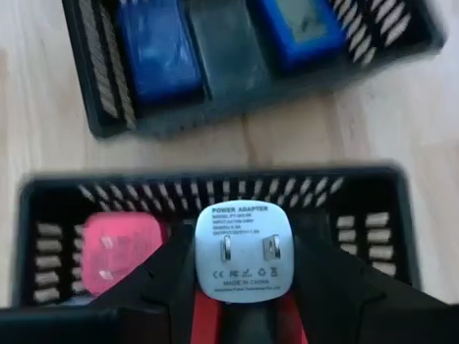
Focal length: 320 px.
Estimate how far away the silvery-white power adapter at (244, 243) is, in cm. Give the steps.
Real span ≈ 3.1 cm
Edges: (244, 200), (244, 303)
Span in pixels = 303 - 200 = 103 px
Distance from the camera = focal length × real span / span in pixels = 320 × 3.1 / 103 = 9.6 cm
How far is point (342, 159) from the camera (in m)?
0.182
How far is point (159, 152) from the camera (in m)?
0.185
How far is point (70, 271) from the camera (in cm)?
14.4
